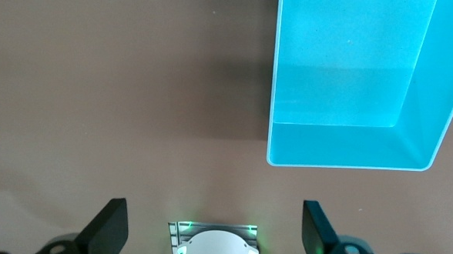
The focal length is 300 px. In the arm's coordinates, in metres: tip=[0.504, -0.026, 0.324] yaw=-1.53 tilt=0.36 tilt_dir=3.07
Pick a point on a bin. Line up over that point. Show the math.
Bin: pixel (276, 68)
Spot straight below the gripper: (236, 41)
Offset right in the picture ≈ 0.052 m
Offset up in the picture ≈ -0.006 m
Picture right, in the arm's axes = (cos(yaw), sin(yaw)) = (cos(-1.53), sin(-1.53)) = (0.041, -0.999)
Picture up, in the arm's axes = (-sin(yaw), cos(yaw)) = (0.999, 0.041)
Move = offset right × picture right + offset up × picture up = 0.052 × (0.041, -0.999) + (-0.006) × (0.999, 0.041) = (-0.004, -0.052) m
New position = tip + move = (0.504, -0.026) + (-0.004, -0.052) = (0.500, -0.078) m
Distance to move = √((-0.004)² + (-0.052)²) = 0.052 m
Lined up already (within 0.02 m)? 0.052 ≥ 0.02, so no
